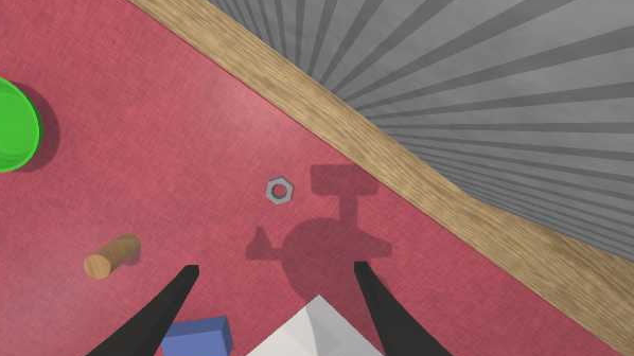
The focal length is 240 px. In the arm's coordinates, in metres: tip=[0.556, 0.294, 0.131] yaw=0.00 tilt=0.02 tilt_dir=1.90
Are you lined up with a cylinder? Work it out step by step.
Cylinder: at (111, 255)
Spot straight below the gripper: (285, 199)
Offset right in the image ~ -0.169 m
Offset up in the image ~ -0.045 m
Image right, in the arm's axes = (cos(yaw), sin(yaw)) = (cos(0.00), sin(0.00)) = (1.000, 0.000)
Image up, in the arm's axes = (-sin(yaw), cos(yaw)) = (0.000, 1.000)
Move = offset right * image right + offset up * image up = -0.169 * (1.000, 0.000) + (-0.045) * (0.000, 1.000) = (-0.169, -0.045) m
Goal = tip + move = (0.556, 0.294) + (-0.169, -0.045) = (0.387, 0.249) m
Distance to move = sqrt((-0.169)**2 + (-0.045)**2) = 0.175 m
Lined up (within 0.02 m)? 0.175 >= 0.02, so no
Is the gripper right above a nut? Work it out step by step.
Nut: at (276, 196)
Spot straight below the gripper: (285, 199)
Offset right in the image ~ -0.010 m
Offset up in the image ~ 0.001 m
Image right, in the arm's axes = (cos(yaw), sin(yaw)) = (cos(0.00), sin(0.00)) = (1.000, 0.000)
Image up, in the arm's axes = (-sin(yaw), cos(yaw)) = (0.000, 1.000)
Move = offset right * image right + offset up * image up = -0.010 * (1.000, 0.000) + 0.001 * (0.000, 1.000) = (-0.010, 0.001) m
Goal = tip + move = (0.556, 0.294) + (-0.010, 0.001) = (0.546, 0.295) m
Distance to move = sqrt((-0.010)**2 + 0.001**2) = 0.010 m
Lined up (within 0.02 m)? 0.010 < 0.02, so yes
